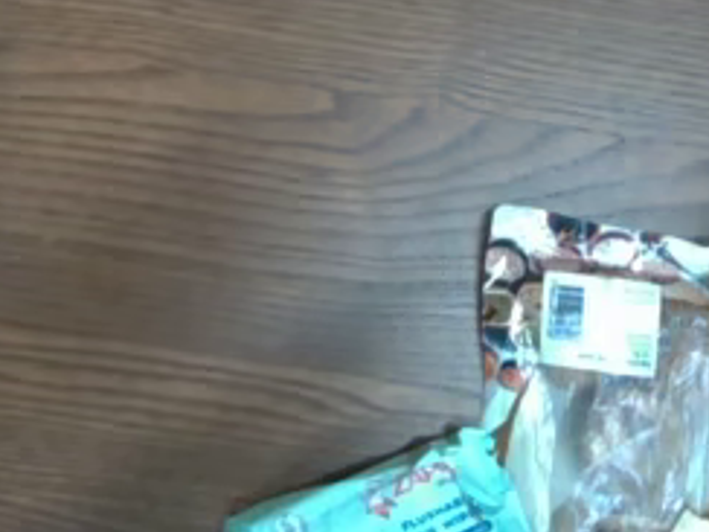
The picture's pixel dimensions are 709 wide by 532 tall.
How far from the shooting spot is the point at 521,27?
425 mm

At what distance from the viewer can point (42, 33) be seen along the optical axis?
1.375 ft

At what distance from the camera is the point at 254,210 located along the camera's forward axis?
41.7cm

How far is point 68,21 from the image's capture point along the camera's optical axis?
42.0 cm

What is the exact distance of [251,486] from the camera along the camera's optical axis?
1.347ft

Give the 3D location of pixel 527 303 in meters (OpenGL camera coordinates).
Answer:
(0.076, -0.016, -0.414)

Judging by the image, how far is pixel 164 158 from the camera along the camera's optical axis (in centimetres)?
41.7

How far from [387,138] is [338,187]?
0.103 ft

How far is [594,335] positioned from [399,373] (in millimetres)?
85

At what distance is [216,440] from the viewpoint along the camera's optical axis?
411 mm

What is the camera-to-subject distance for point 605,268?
1.356 feet

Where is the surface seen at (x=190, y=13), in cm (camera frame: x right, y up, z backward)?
(-7.3, 11.3, -42.1)

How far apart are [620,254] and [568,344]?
50 millimetres

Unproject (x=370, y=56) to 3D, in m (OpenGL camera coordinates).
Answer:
(0.007, 0.094, -0.423)

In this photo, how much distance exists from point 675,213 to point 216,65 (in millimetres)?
217

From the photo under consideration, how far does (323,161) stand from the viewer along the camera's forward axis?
41.9cm

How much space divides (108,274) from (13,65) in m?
0.102

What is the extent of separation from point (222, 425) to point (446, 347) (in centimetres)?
10.2
